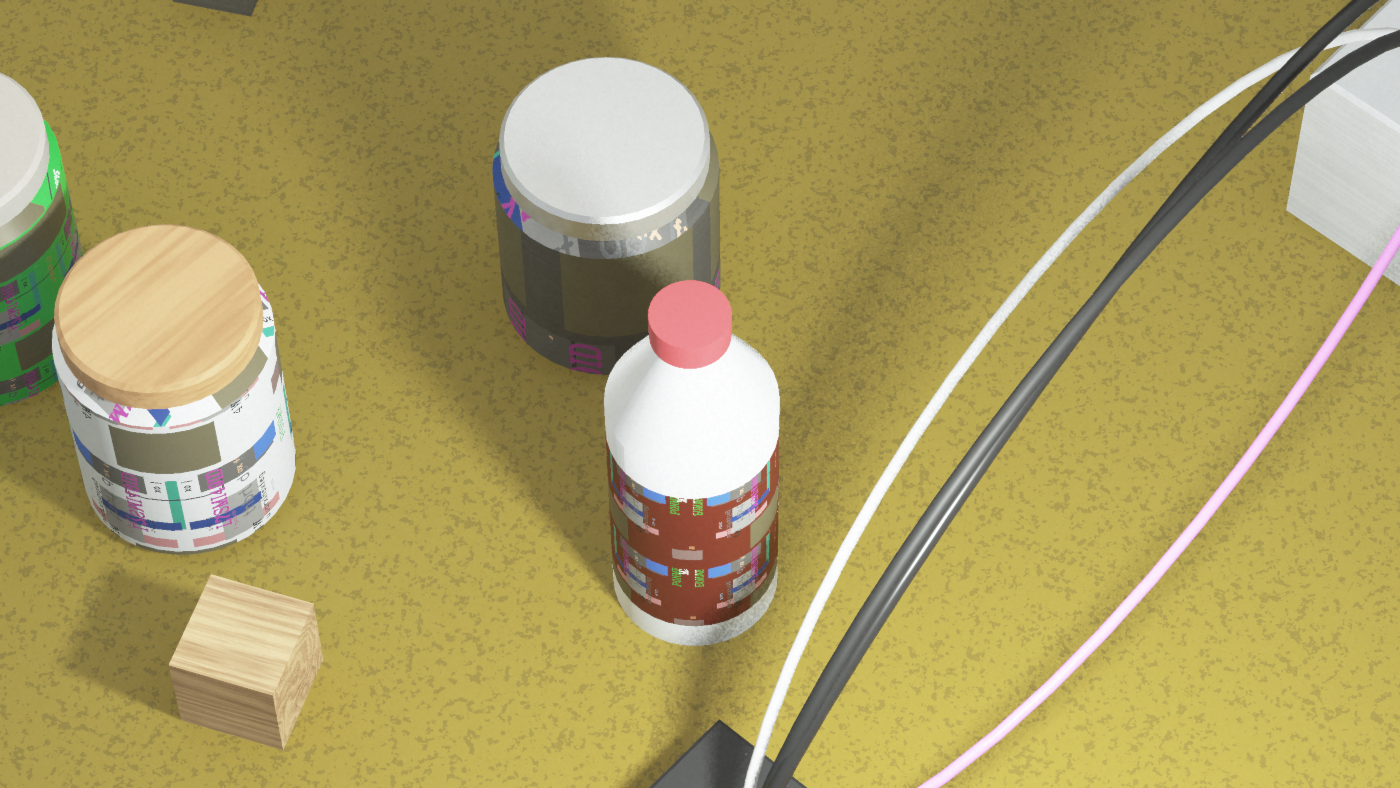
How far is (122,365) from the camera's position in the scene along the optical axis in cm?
154.7

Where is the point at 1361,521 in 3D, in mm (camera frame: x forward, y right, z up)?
(1641, 263, -51)

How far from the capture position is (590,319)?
1645 millimetres

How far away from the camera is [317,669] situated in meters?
1.606

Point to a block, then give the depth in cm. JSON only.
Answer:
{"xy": [246, 661], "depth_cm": 156.1}

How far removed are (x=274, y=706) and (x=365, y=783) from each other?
4.9cm

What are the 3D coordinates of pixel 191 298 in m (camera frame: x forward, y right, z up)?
(1.564, -0.193, 0.036)

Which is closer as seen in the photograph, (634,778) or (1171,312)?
(634,778)

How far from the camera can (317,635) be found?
159.2 centimetres

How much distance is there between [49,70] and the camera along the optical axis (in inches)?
69.91

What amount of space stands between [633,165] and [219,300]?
172mm

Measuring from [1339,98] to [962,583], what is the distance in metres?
0.246

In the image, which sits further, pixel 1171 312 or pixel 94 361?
pixel 1171 312

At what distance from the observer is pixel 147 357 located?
5.081 feet

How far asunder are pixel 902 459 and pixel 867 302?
21.1cm

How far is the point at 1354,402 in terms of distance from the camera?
5.488ft

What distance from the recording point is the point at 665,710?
1.596 m
